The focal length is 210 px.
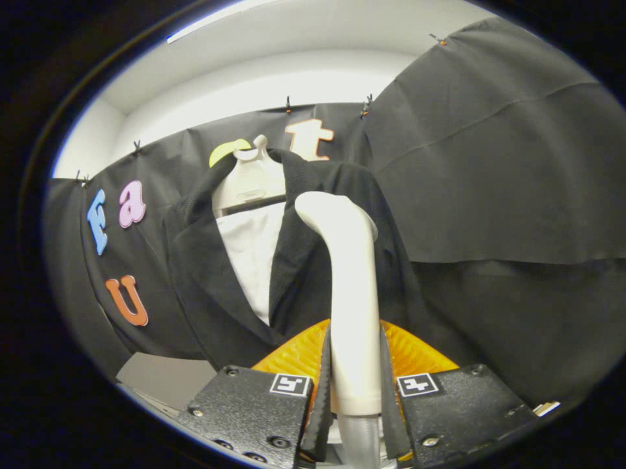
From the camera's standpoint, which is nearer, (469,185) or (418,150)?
(469,185)

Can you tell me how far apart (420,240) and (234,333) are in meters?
0.57

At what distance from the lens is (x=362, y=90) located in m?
0.89

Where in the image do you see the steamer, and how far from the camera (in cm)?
(353, 306), 11.3 cm

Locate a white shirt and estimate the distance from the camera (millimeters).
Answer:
(253, 257), 311 millimeters

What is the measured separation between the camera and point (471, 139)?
1.115 ft

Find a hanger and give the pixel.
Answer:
[251, 179]

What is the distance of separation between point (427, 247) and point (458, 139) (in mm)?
372

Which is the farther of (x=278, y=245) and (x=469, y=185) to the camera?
(x=469, y=185)

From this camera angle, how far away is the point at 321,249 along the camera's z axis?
304 millimetres

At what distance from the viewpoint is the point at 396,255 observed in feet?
1.03

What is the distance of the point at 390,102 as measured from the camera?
599 mm

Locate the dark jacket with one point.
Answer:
(301, 273)

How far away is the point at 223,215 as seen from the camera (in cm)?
32.8

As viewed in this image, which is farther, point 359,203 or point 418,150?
point 418,150

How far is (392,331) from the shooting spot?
0.11 meters

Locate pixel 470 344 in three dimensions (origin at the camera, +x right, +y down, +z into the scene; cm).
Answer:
(51.3, 44.6, 46.9)

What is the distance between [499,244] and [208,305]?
0.60 metres

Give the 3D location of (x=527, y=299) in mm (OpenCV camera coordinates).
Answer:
(475, 176, 260)

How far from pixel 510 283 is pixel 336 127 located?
996mm

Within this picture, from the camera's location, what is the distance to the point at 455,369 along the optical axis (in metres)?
0.05
